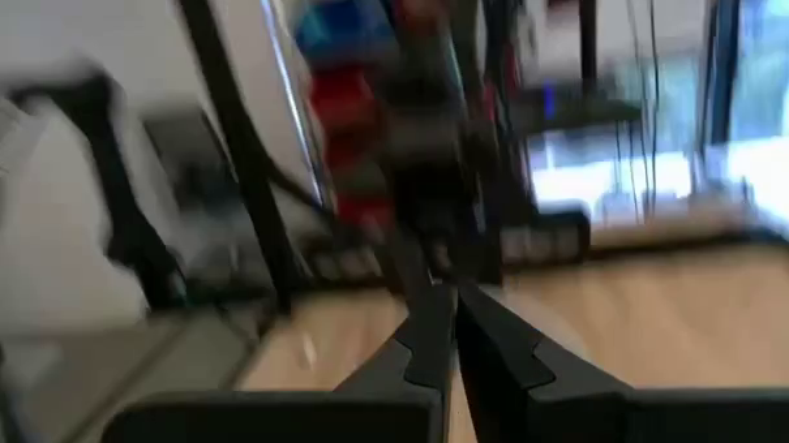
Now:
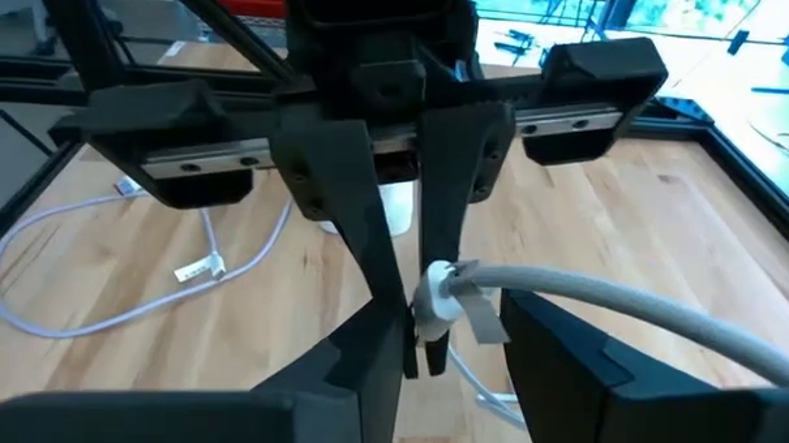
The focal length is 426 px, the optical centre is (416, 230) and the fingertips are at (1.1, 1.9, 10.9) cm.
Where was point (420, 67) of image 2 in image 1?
[450, 217]
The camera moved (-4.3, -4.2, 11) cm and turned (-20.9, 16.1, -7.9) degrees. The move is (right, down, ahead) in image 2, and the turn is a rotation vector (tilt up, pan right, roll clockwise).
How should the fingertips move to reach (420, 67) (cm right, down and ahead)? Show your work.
Match in image 1: (450, 217)
Lens distortion: small
With the camera's turn undone = (450, 217) rotated by (20.9, -16.1, 7.9) degrees = (339, 47)
Parallax in x = 339 − 420 = -81 px
Pixels from centre = 339 − 416 = -77 px
Depth = (focal length × move right − pixels from centre × move ahead) / parallax = (426 × (-4.3) − (-77) × 11) / (-81) = (-1831.8 − (-847)) / (-81) = -984.8 / (-81) = 12.2 cm
Right of the camera = (x − centre x) × depth / focal length = (420 − 416) × 12.2 / 426 = 0.1 cm
Down from the camera = (y − centre y) × depth / focal length = (67 − 230) × 12.2 / 426 = -4.7 cm
Offset = (right, down, depth) − fingertips = (0.1, -4.7, 12.2) − (1.1, 1.9, 10.9) = (-1.0, -6.6, 1.3) cm
Between the fingers? no
